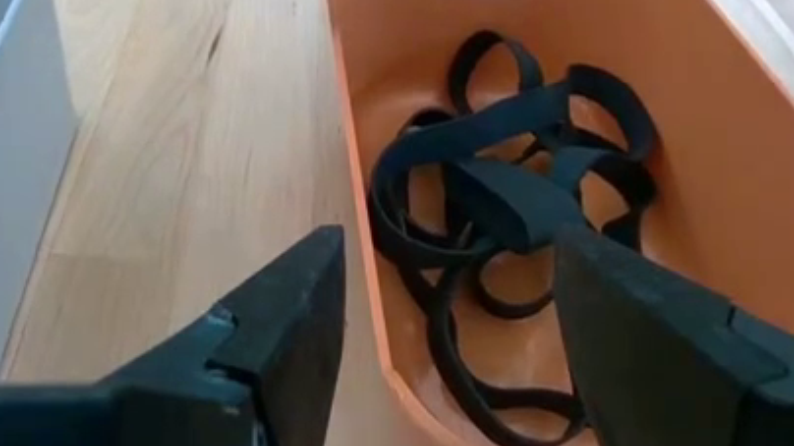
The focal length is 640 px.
Is the orange basket at <767, 223> to the gripper's left or to its right?
(1) right (2) left
Answer:
1
